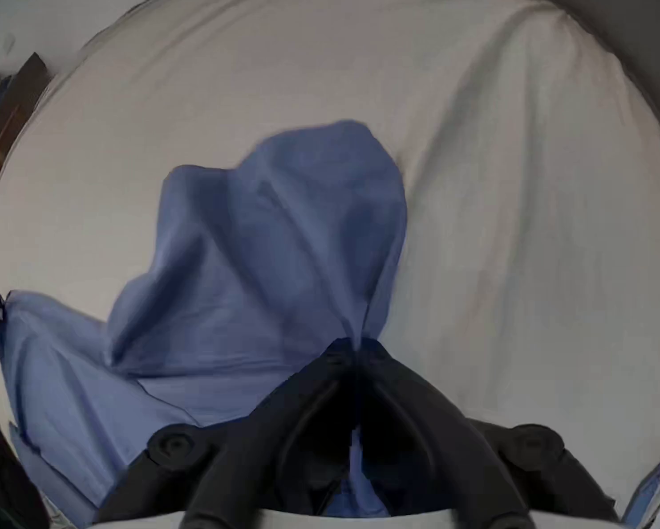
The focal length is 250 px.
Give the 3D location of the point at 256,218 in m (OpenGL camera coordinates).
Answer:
(-0.044, 0.026, -0.144)

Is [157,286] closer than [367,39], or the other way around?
[157,286]

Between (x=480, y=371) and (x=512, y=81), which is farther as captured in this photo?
(x=512, y=81)

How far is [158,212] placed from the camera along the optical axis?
0.152m

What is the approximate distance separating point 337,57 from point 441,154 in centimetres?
13.0

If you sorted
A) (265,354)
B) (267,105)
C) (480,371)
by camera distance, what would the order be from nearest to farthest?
(480,371), (265,354), (267,105)

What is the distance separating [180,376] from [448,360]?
0.159m

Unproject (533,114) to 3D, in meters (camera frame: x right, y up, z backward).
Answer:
(0.166, 0.120, -0.136)

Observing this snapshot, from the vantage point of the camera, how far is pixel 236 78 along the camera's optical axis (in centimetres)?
17.6

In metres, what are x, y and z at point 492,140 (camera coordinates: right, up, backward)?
(0.110, 0.083, -0.134)

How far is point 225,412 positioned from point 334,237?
121mm

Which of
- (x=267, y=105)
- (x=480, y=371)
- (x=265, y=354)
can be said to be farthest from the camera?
(x=267, y=105)

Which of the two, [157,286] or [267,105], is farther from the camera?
[267,105]

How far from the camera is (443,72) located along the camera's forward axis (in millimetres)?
151

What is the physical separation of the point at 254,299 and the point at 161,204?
0.325ft

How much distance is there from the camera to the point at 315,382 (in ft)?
0.255

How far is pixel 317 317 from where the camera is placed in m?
0.133

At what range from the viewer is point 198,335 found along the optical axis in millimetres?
139

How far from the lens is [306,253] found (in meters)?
0.135

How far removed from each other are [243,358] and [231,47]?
29.4 centimetres

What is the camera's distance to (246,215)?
0.475 feet

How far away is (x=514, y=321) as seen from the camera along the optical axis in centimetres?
11.2

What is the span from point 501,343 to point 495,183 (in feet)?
0.313
